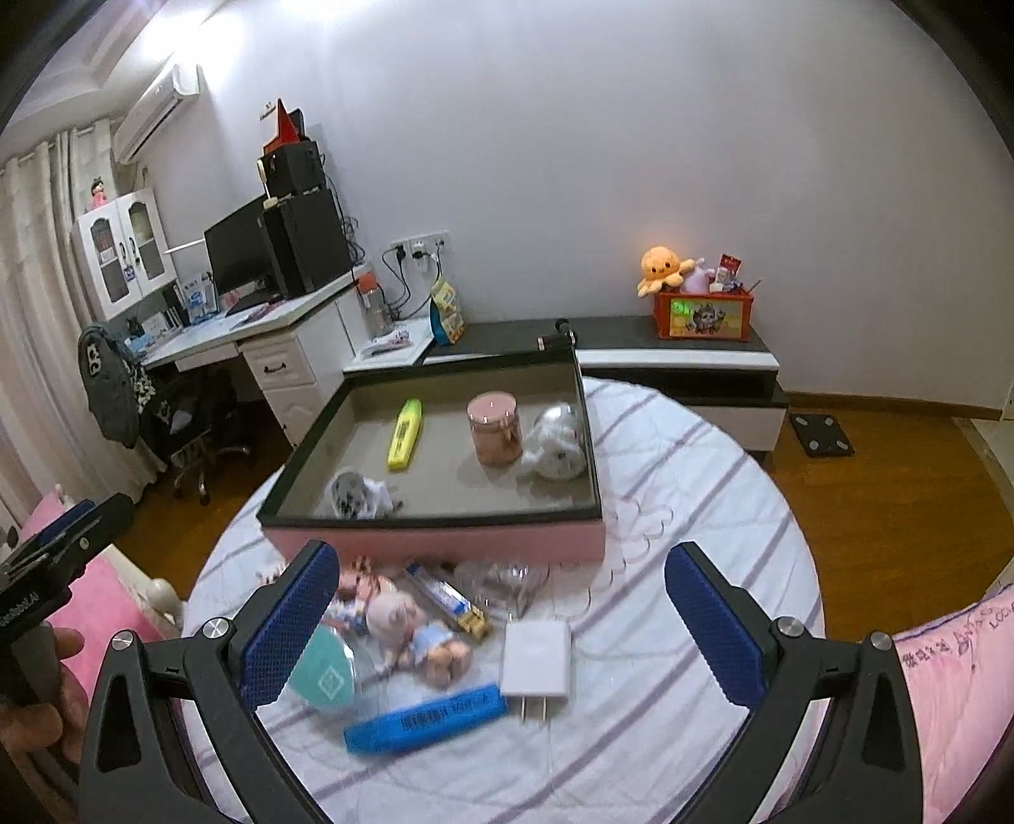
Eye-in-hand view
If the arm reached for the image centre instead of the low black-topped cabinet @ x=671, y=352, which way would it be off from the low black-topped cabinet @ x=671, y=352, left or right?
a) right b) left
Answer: b
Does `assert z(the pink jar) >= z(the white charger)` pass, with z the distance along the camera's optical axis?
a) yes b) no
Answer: a
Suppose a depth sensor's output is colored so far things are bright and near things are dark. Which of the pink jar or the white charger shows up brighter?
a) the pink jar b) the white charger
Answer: a
